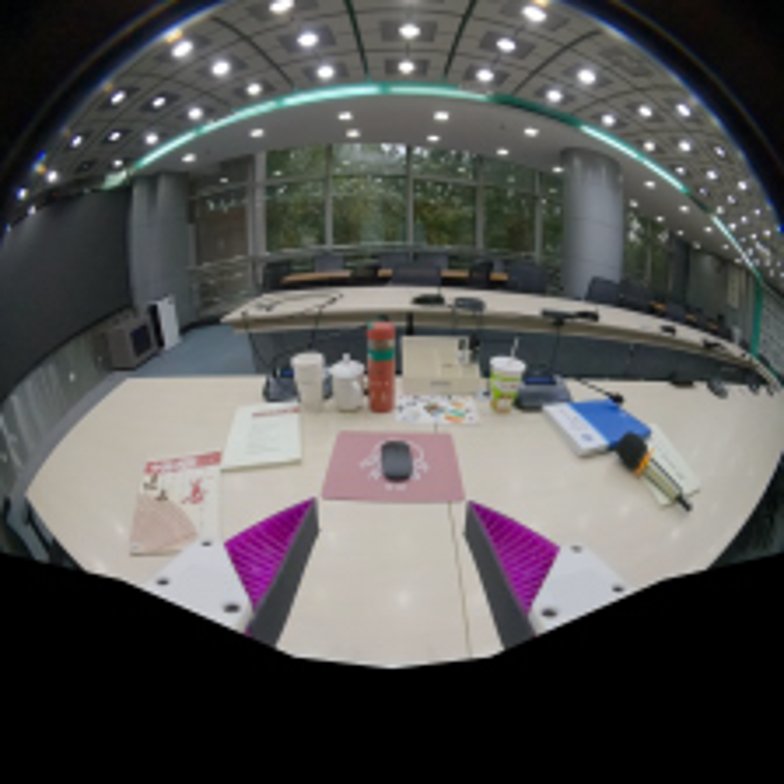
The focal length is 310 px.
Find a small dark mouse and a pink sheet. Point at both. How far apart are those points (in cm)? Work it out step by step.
Small dark mouse: pixel (397, 456), depth ≈ 59.7 cm
Pink sheet: pixel (355, 467), depth ≈ 59.9 cm
Gap in the image plane ≈ 8.7 cm
Depth gap = 59.9 - 59.7 = 0.2 cm
Straight-line distance = √(gap in the image plane² + depth gap²) = √(8.7² + 0.2²) = 8.7 cm
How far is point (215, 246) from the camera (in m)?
4.295
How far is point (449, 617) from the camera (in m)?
0.318
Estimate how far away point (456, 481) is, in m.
0.560
